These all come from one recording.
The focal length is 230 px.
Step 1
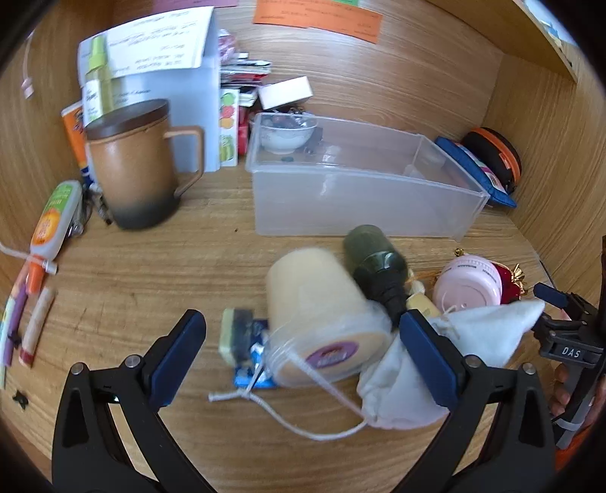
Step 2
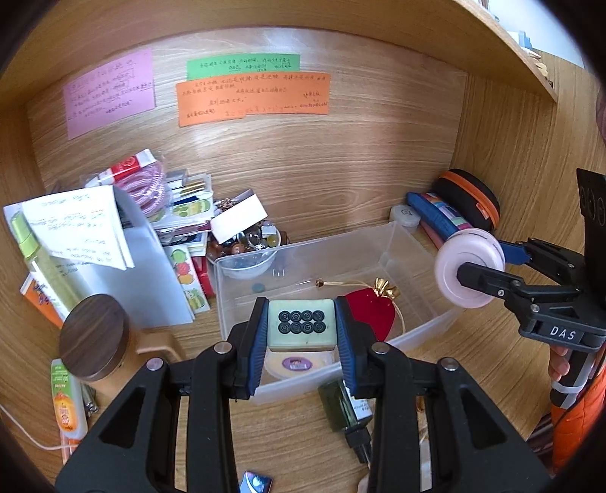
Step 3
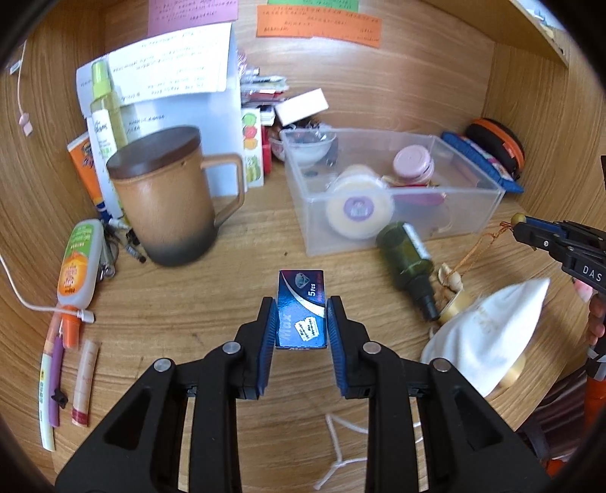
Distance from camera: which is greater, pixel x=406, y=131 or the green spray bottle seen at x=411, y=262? Pixel x=406, y=131
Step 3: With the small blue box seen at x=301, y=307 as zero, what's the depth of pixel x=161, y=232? 0.057 meters
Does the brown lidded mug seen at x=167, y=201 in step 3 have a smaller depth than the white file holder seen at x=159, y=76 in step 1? Yes
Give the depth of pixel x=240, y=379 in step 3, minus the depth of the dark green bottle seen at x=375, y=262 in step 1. -0.094 meters
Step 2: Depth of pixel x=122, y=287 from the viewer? 0.212 meters
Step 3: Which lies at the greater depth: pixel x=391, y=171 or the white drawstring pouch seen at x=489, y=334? Pixel x=391, y=171
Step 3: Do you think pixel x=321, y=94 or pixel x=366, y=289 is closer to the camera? Pixel x=366, y=289
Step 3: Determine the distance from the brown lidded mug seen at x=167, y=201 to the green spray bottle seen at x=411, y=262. 0.201 meters
